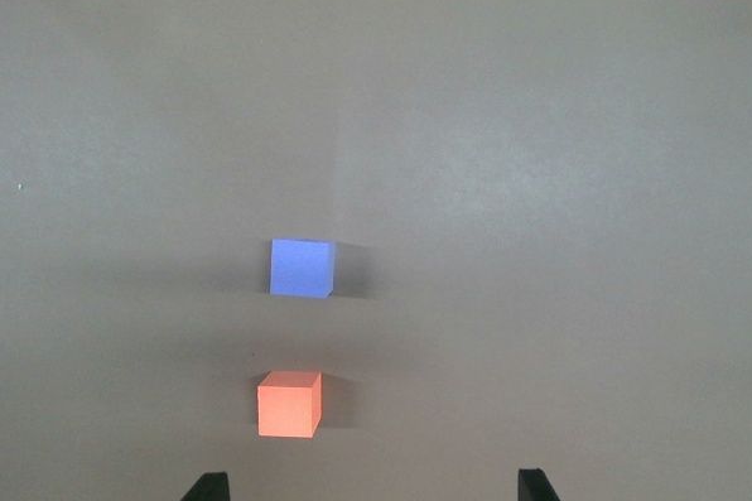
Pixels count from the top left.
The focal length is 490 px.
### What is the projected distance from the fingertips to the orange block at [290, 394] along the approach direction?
Roughly 38.5 centimetres

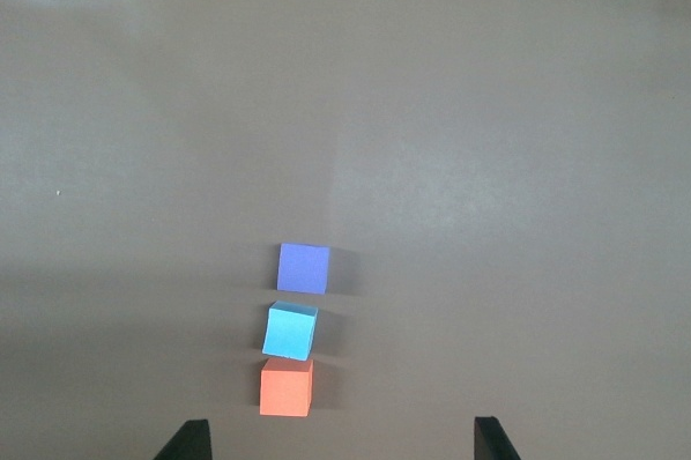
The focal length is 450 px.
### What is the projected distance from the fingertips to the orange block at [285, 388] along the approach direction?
Roughly 40.8 centimetres

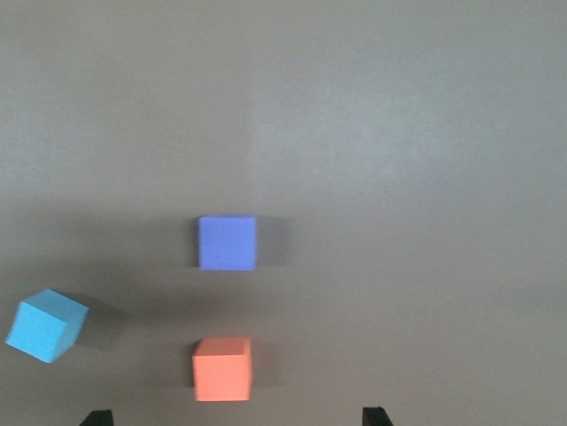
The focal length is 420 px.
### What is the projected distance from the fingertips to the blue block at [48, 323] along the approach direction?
Roughly 33.6 centimetres

